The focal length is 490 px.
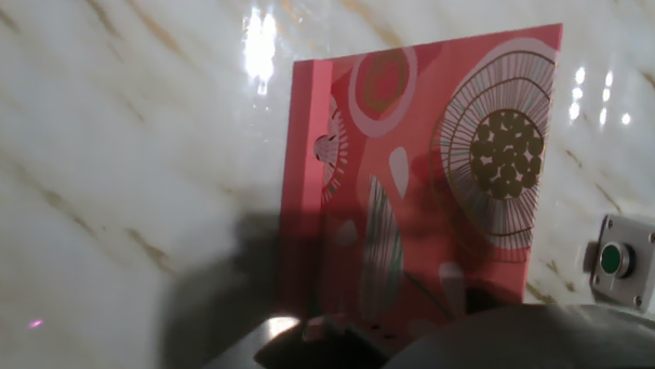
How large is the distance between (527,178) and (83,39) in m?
0.339

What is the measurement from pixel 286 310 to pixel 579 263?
27.5 cm

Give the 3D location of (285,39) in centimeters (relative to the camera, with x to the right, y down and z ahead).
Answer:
(-3.4, -11.8, 40.1)

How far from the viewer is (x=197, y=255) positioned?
414mm

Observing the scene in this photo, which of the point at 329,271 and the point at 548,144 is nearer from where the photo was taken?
the point at 329,271

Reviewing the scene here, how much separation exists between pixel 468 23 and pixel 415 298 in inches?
9.71

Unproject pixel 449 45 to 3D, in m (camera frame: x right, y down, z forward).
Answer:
(0.069, -0.078, 0.278)

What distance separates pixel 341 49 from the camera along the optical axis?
1.335ft

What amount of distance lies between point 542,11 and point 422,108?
206mm

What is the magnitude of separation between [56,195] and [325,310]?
9.21 inches

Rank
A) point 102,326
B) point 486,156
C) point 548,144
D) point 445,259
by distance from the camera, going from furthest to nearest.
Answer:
point 548,144 > point 102,326 > point 445,259 > point 486,156

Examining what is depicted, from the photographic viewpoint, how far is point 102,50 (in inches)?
15.16

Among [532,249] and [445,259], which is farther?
[532,249]

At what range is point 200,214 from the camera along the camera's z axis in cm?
41.0

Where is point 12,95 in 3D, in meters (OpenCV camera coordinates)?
(-0.244, -0.069, 0.381)

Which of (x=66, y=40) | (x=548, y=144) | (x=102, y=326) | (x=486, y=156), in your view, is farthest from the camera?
(x=548, y=144)

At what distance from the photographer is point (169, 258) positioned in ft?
1.349

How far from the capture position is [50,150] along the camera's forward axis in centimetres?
38.9

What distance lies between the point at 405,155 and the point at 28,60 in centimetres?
29.9

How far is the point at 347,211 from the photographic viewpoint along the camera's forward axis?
0.363m

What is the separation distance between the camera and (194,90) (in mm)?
397

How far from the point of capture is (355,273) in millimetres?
352

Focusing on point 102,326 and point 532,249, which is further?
point 532,249
